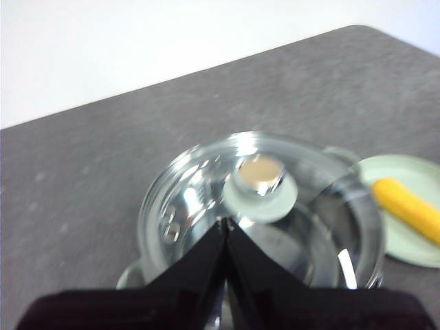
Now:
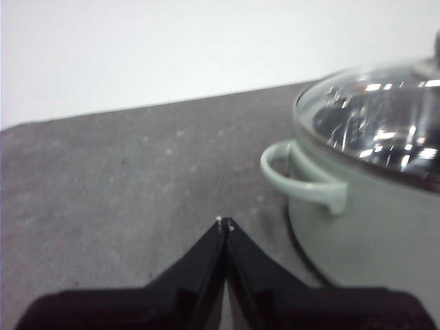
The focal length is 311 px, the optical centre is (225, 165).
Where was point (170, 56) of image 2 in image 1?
[6, 77]
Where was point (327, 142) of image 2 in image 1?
hidden
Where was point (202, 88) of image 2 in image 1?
[54, 103]
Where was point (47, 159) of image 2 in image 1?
out of view
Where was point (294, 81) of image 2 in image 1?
[154, 80]
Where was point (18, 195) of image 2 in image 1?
out of view
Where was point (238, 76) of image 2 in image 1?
[93, 85]
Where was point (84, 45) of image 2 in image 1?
out of view
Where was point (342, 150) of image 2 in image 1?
hidden
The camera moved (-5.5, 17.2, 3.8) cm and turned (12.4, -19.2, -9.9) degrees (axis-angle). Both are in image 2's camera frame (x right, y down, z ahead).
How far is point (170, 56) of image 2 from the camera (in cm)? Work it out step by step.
Same point in image 1: (6, 77)
Lens distortion: small
With the camera's turn undone = (6, 77) rotated by (-12.4, 19.2, 9.9) degrees = (150, 133)
Parallax in y = 133 − 56 = 77 px
Pixels from centre = 133 − 165 = -32 px
Depth = (focal length × move down − pixels from centre × move ahead) / parallax = (311 × 17.2 − (-32) × 3.8) / 77 = (5349.2 − (-121.6)) / 77 = 5470.8 / 77 = 71.0 cm
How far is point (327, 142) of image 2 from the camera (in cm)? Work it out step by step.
Same point in image 1: hidden, so can't triangulate
Estimated depth ≈ 21.0 cm
